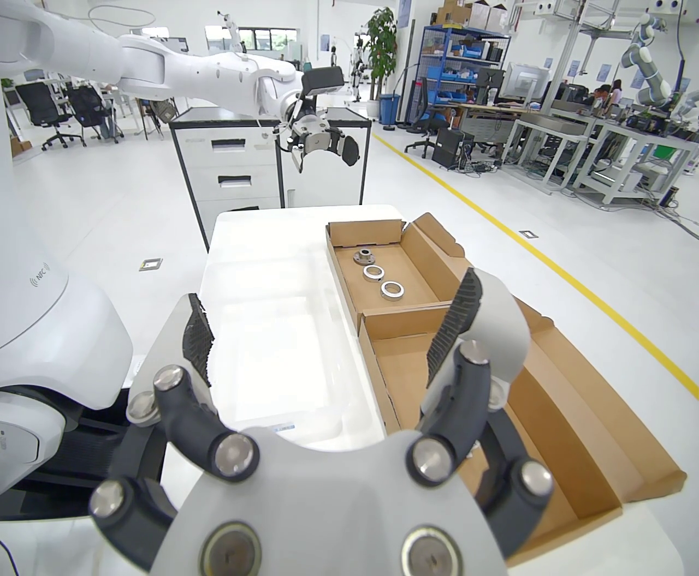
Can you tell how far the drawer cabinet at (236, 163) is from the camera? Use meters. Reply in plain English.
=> The distance from the camera to the drawer cabinet at (236, 163) is 1.04 meters.
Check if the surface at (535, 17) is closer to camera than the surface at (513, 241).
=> no
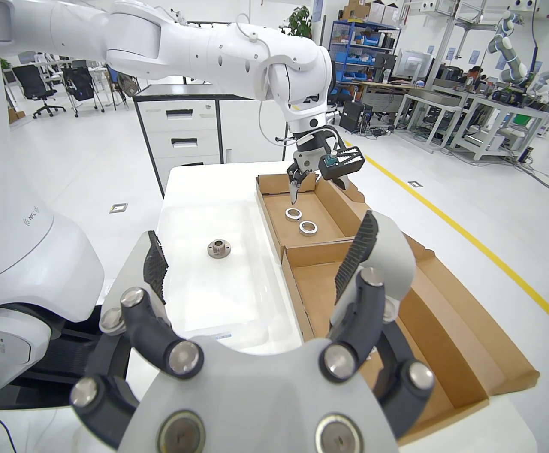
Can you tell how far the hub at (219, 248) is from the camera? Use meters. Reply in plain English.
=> The distance from the camera to the hub at (219, 248) is 0.49 meters.
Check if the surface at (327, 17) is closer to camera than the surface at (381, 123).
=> no
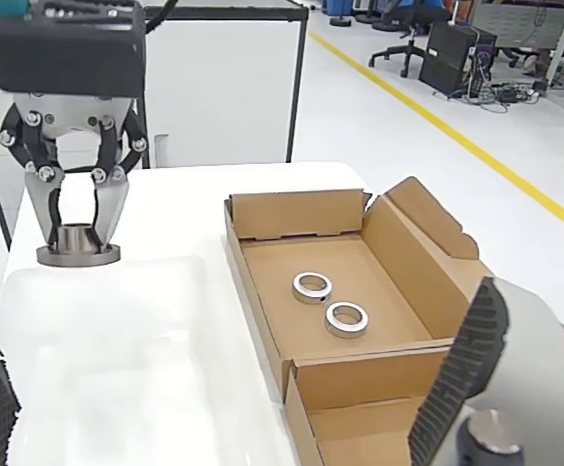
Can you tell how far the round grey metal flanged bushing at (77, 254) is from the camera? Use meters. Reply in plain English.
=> The distance from the camera to the round grey metal flanged bushing at (77, 254) is 0.31 meters.
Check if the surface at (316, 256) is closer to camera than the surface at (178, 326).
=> no
